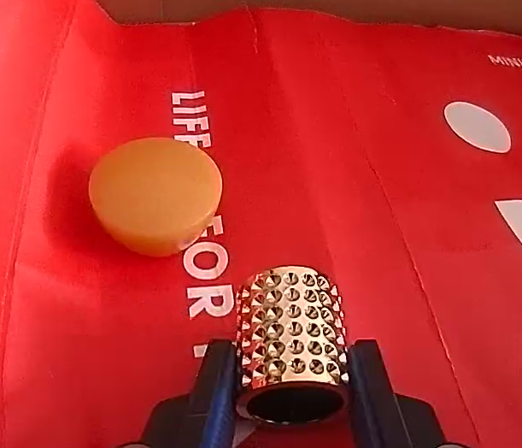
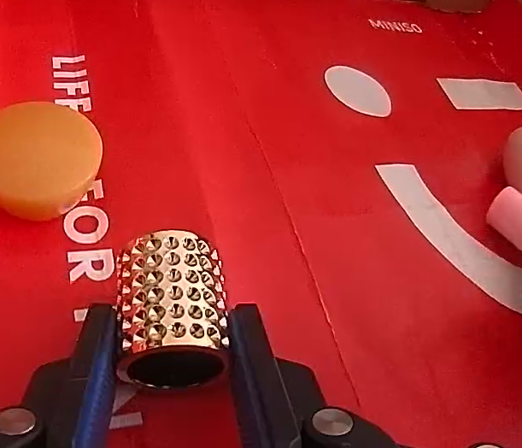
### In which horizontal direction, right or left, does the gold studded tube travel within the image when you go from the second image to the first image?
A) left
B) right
B) right

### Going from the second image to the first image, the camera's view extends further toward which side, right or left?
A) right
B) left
B) left

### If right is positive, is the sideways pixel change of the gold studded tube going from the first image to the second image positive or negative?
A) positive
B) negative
B) negative

